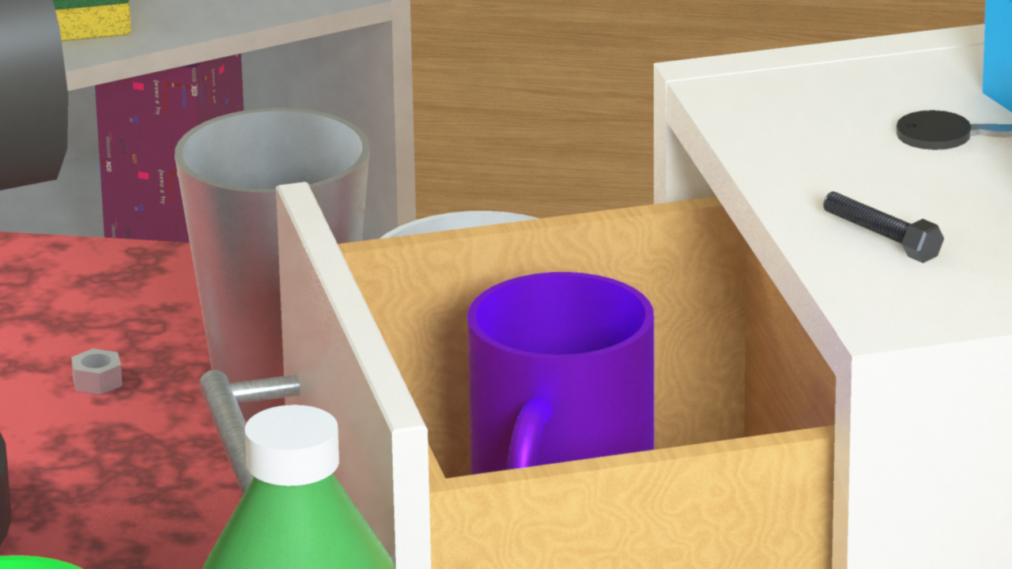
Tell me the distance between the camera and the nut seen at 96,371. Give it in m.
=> 1.86
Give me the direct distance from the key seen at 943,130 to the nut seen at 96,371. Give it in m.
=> 0.40
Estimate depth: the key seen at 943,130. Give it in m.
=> 1.66
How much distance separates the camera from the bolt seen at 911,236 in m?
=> 1.57
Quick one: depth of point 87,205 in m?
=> 3.29
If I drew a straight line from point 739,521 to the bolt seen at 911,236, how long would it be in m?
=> 0.12
